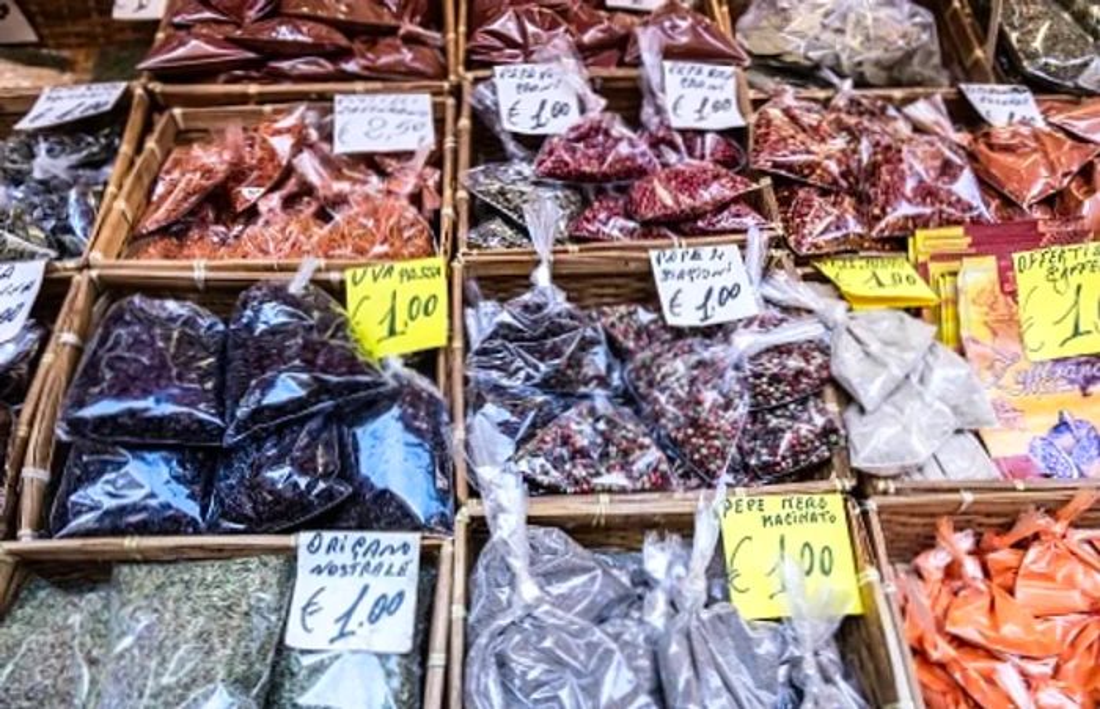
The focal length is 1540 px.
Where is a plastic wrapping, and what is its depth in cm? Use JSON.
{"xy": [150, 376], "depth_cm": 127.5}
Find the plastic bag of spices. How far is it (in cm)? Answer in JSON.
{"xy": [291, 357], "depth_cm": 128.5}
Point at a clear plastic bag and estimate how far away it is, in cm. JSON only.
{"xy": [399, 461], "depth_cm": 129.5}
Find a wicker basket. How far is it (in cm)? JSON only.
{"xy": [65, 371], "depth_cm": 135.2}
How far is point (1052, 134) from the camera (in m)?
1.58
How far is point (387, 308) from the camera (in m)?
1.39
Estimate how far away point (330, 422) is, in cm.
130.1
